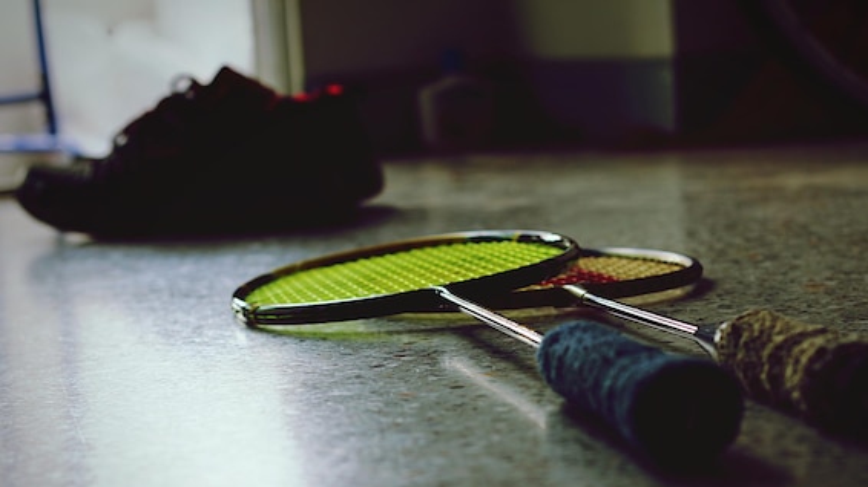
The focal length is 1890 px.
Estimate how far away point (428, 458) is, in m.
0.829
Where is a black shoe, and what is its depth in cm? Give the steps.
Pixel: (217, 166)
Endpoints: (17, 196), (367, 144)
Size in pixels = √((367 - 17)² + (196 - 144)²) = 354 px
Real size ≈ 29.9 cm
Distance from the camera = focal length × real size / size in pixels = 1890 × 29.9 / 354 = 159.6 cm
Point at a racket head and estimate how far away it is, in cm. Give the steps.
Pixel: (401, 276)
Endpoints: (232, 307), (578, 248)
Size in pixels = √((578 - 232)² + (307 - 248)²) = 351 px
Real size ≈ 20.6 cm
Distance from the camera = focal length × real size / size in pixels = 1890 × 20.6 / 351 = 110.9 cm
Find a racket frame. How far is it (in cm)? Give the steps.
Pixel: (404, 297)
Endpoints: (235, 310), (578, 248)
Size in pixels = √((578 - 235)² + (310 - 248)²) = 349 px
Real size ≈ 18.6 cm
Distance from the camera = focal length × real size / size in pixels = 1890 × 18.6 / 349 = 100.7 cm
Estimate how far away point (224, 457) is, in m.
0.848
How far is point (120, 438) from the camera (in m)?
0.884
